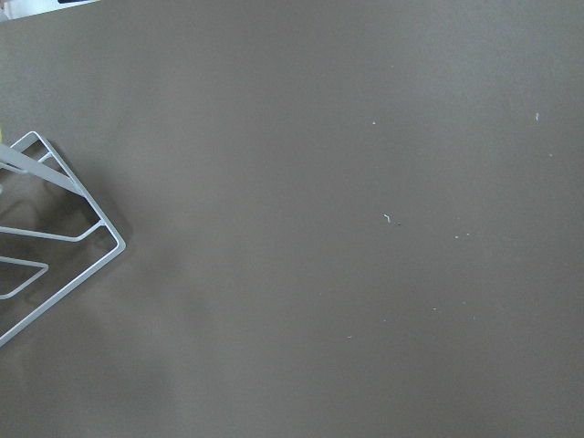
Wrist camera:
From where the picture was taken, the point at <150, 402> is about 34 cm away.
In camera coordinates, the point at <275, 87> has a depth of 39 cm.
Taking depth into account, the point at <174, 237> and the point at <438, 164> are 24 cm apart.
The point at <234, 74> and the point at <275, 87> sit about 4 cm from each other.
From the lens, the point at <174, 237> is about 37 cm away.
